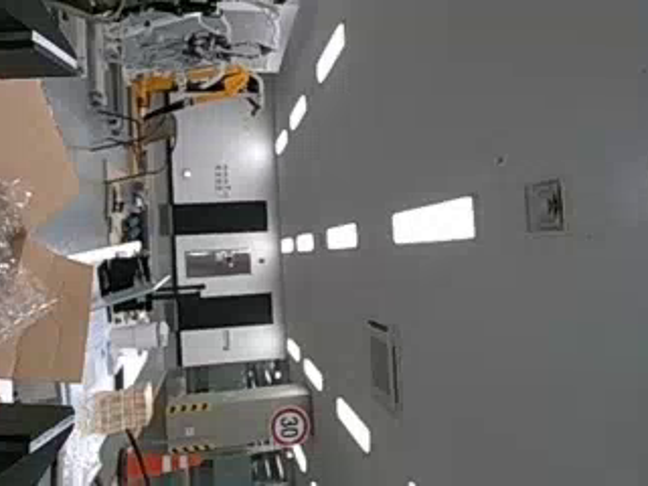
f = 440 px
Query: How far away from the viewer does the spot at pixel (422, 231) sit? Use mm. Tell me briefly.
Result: From where the picture was taken, the spot at pixel (422, 231) is about 3527 mm away.
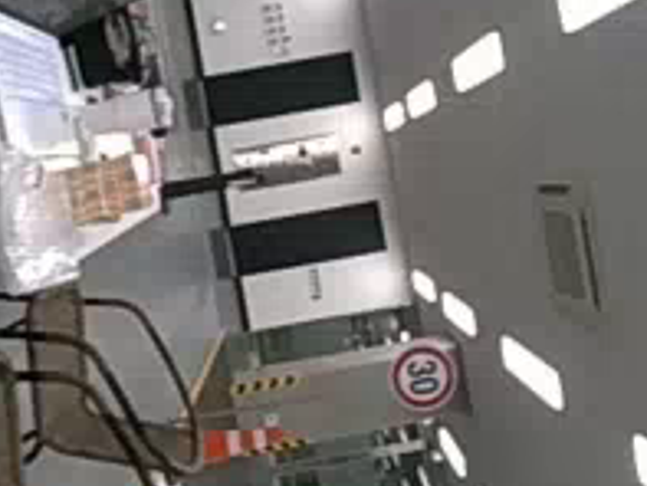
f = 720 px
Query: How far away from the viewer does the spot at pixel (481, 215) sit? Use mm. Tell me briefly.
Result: From where the picture was taken, the spot at pixel (481, 215) is about 6197 mm away.
